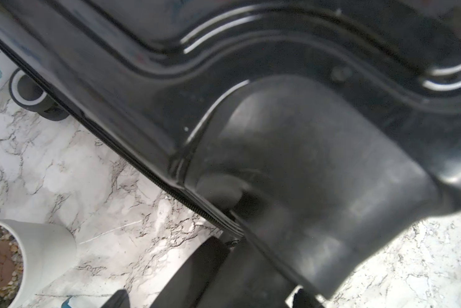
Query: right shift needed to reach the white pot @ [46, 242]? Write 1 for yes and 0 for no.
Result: 0
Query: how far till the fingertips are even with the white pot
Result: 117 millimetres in the pointing direction.
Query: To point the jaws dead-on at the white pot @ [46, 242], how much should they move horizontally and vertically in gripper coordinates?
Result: It's 179 millimetres to the left and 78 millimetres down in the gripper's frame.
